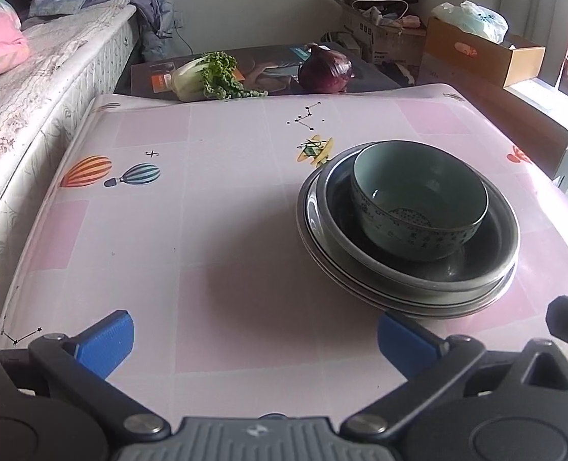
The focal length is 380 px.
**Of the two, the spot at <390, 223> and the spot at <296, 1>, which is closest to the camera? Use a full sentence.**
Measured from the camera, the closer of the spot at <390, 223> and the spot at <296, 1> is the spot at <390, 223>.

**From this vantage point, how far off is the spot at <400, 451>? Use a full sentence.**
The estimated depth of the spot at <400, 451> from the camera is 54 mm.

**Please report the distance between the lens and the spot at <513, 234>. Use a full sentence.**
From the lens, the spot at <513, 234> is about 275 mm away.

**Let me check the distance from the spot at <400, 451> to the spot at <296, 1>. Use a full sentence.**
The real-world distance between the spot at <400, 451> and the spot at <296, 1> is approximately 1993 mm.

**Checking: how far is the spot at <399, 132> from my camera right now? Use a full sentence.**
The camera sees the spot at <399, 132> at a depth of 484 mm.

**Find the distance between the spot at <536, 325> and the camera. Use a full sentence.**
Relative to the camera, the spot at <536, 325> sits at a depth of 269 mm.

